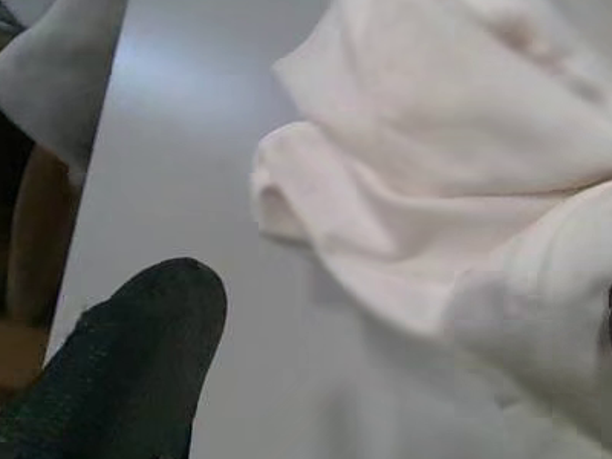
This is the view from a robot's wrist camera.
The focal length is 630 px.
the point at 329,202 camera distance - 7 inches
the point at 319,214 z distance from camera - 7 inches
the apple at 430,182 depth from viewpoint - not in view
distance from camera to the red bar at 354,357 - not in view
